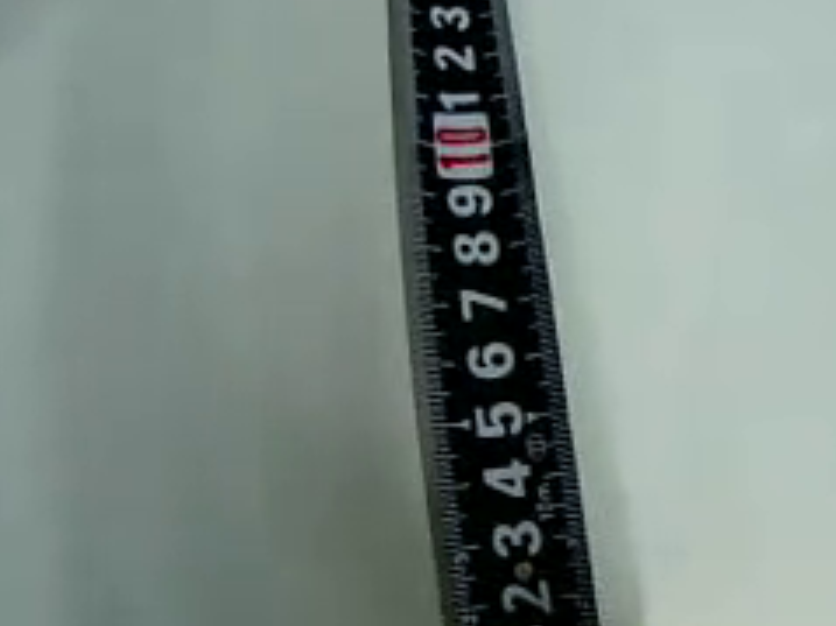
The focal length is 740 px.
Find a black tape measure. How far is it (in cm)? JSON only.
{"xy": [484, 333], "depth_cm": 12.1}
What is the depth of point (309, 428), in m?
0.135
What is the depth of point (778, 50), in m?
0.143
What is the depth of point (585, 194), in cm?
14.0
